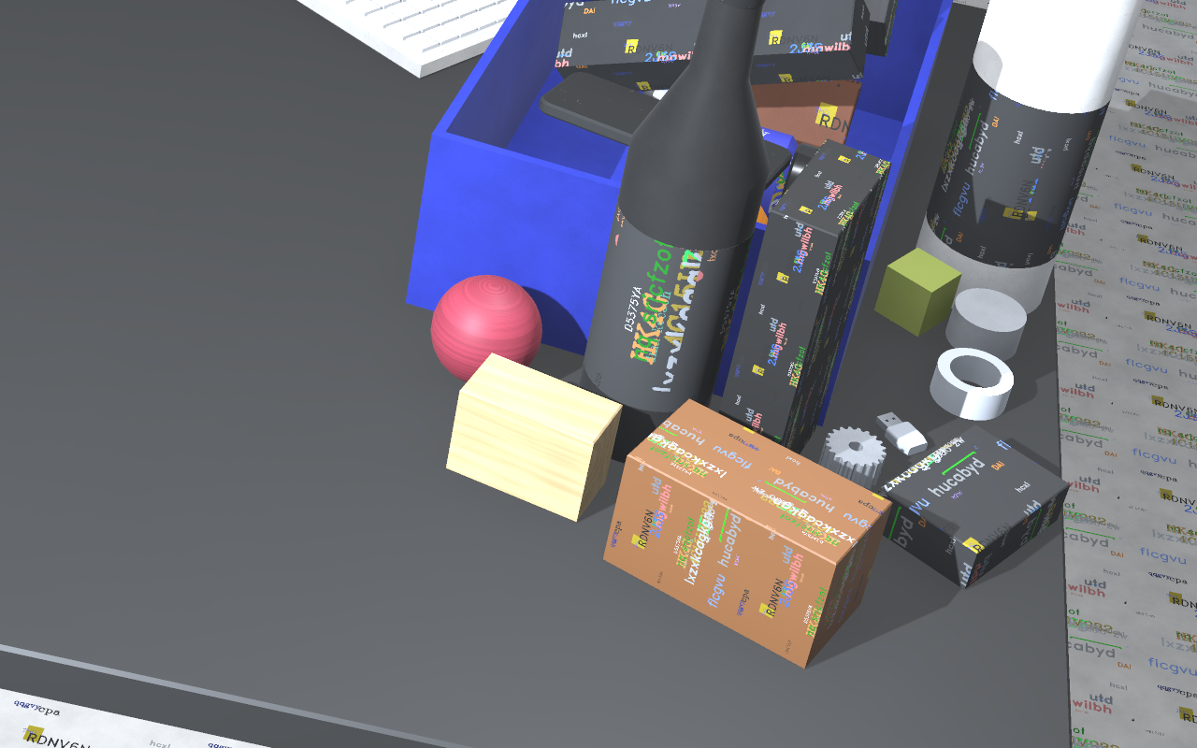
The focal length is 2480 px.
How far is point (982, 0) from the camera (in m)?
3.679
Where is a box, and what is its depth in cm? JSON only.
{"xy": [670, 31], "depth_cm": 155.6}
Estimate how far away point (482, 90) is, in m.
1.498
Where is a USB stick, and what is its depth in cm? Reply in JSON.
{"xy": [901, 434], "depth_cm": 145.9}
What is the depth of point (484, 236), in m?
1.450
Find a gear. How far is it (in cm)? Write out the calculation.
Pixel: (854, 455)
Opposite edges: (826, 439), (881, 467)
Span in pixels = sqrt((881 - 826)**2 + (467 - 439)**2) = 62 px
Physical span ~ 3.5 cm
Depth = focal length * physical span / span in pixels = 2480 * 3.5 / 62 = 140.0 cm
